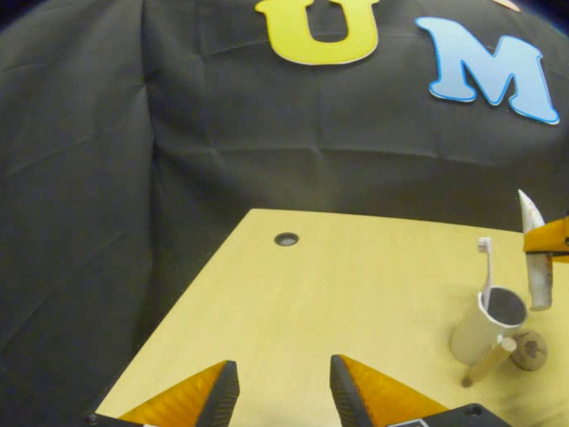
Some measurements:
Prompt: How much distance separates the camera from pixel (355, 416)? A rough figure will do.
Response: ~7 cm

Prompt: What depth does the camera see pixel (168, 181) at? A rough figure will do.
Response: ~96 cm

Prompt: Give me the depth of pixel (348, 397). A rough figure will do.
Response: ~9 cm

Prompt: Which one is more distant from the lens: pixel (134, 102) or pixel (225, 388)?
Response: pixel (134, 102)

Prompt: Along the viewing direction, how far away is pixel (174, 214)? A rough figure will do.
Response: ~102 cm

